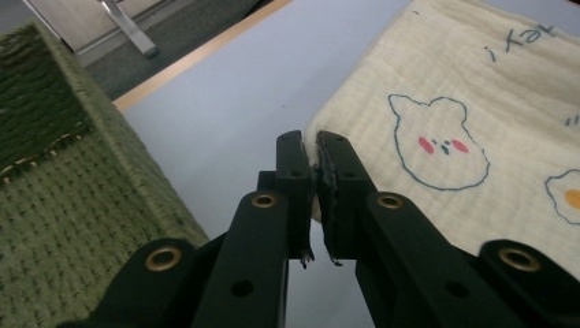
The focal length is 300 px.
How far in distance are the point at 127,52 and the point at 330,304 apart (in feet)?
5.082

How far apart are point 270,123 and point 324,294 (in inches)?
6.88

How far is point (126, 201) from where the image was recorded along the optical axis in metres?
0.283

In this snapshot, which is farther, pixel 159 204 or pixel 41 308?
pixel 41 308

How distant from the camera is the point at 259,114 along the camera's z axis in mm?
324

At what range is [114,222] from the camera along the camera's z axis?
0.900 feet

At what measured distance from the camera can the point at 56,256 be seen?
264 mm

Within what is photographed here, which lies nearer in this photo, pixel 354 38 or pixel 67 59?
pixel 67 59

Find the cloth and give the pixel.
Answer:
(464, 103)

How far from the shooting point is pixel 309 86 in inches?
13.20

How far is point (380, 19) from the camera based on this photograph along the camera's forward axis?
37.3 cm

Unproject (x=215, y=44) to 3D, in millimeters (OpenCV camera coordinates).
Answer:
(-99, -159, 392)

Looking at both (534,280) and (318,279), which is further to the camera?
(318,279)

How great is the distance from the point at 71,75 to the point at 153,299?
215mm

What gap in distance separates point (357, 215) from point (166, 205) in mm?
125

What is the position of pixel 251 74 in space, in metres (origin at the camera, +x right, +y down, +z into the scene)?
(-0.046, -0.106, 0.351)

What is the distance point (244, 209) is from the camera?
2.92 inches

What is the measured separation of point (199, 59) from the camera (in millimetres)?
381
